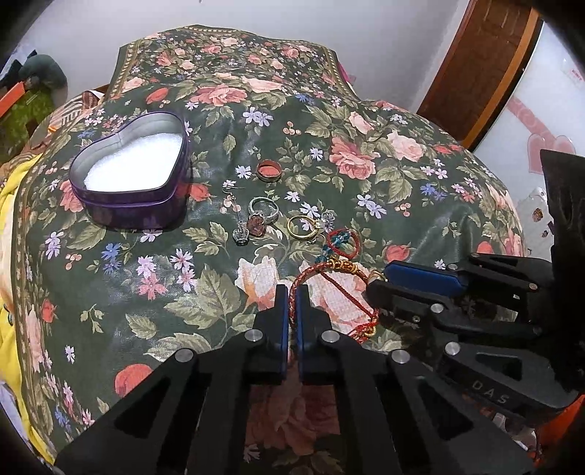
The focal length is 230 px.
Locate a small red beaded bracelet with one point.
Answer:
[341, 240]

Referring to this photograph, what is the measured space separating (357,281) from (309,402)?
0.082 metres

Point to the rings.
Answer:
[264,212]

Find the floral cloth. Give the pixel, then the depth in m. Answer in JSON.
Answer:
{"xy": [366, 189], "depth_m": 0.199}

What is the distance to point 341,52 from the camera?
122.6 cm

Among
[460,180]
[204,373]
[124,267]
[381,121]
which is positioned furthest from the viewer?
[381,121]

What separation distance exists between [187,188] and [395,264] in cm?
15.4

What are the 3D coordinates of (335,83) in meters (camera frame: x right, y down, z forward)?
(0.139, -0.507, 0.615)

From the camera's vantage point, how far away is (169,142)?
14.2cm

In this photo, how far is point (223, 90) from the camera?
20.3cm

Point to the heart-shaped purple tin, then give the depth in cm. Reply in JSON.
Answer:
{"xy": [131, 175], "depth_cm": 11.9}

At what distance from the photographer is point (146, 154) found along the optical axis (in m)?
0.132

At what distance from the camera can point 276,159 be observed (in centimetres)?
19.1

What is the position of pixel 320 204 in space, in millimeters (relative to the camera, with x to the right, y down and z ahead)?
(21, -24, 173)

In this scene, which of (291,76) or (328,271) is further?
(291,76)

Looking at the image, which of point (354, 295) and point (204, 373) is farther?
point (354, 295)

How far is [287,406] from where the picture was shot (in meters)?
0.084

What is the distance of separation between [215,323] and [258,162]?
0.135 metres

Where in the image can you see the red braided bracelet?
[329, 289]

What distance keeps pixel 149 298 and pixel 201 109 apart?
0.574ft

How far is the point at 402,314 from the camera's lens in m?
0.108

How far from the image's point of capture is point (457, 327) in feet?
0.249
